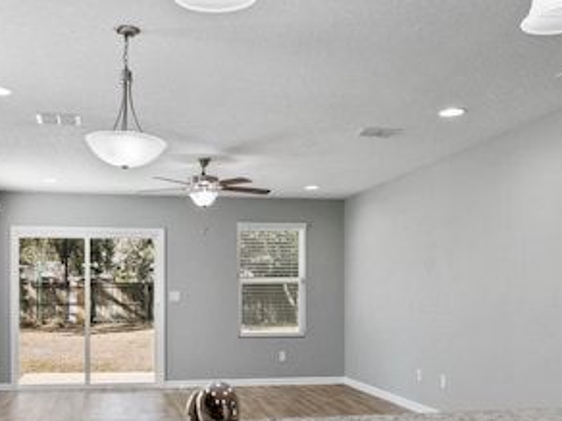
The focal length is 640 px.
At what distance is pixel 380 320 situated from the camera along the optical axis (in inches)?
295

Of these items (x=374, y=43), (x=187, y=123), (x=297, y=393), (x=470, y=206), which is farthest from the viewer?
(x=297, y=393)

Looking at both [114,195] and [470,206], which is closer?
[470,206]

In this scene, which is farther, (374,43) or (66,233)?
(66,233)

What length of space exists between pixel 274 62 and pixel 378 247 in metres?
4.44

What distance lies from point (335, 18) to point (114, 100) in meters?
1.73

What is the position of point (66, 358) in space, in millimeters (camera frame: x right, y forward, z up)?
(-2655, 7640, -1829)

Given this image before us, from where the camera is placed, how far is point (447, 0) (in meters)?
2.86

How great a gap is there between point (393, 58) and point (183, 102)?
1414 mm

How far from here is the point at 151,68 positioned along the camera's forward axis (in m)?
3.57

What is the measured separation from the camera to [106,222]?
7.92 metres

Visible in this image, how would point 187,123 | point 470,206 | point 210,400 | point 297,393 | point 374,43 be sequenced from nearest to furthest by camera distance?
point 210,400 < point 374,43 < point 187,123 < point 470,206 < point 297,393

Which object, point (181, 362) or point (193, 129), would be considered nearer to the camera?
point (193, 129)

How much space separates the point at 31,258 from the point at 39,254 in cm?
11

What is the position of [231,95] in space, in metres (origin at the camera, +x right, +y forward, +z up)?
(-0.32, 4.10, 0.71)

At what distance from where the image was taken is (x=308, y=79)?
12.6ft

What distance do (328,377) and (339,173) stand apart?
304 centimetres

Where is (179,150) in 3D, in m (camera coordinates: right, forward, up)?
(-0.88, 5.59, 0.51)

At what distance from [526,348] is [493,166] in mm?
1484

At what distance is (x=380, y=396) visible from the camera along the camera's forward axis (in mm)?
7306

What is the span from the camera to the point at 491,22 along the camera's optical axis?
3095mm

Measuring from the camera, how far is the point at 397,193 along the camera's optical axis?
7.18 metres

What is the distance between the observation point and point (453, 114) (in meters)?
4.65
